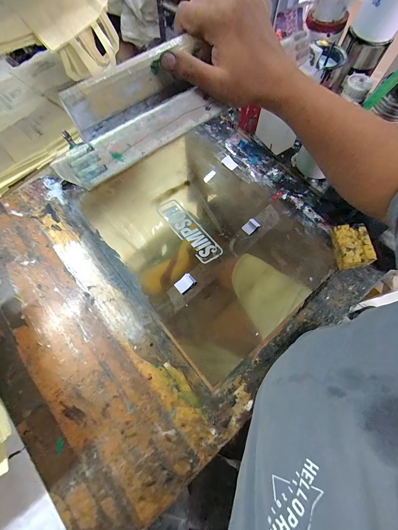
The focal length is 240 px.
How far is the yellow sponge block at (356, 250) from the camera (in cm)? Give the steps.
Opposite edges: (346, 224), (355, 268)
True size: about 10.1 cm
Apparent size = sqrt((355 - 346)^2 + (268 - 224)^2) = 45 px
Distance from the camera = focal length * true size / apparent size = 240 * 10.1 / 45 = 53.9 cm
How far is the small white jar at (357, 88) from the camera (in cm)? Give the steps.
Opposite edges: (364, 74), (349, 101)
True size: about 8.0 cm
Apparent size = sqrt((364 - 349)^2 + (101 - 74)^2) = 31 px
Distance from the camera = focal length * true size / apparent size = 240 * 8.0 / 31 = 61.9 cm
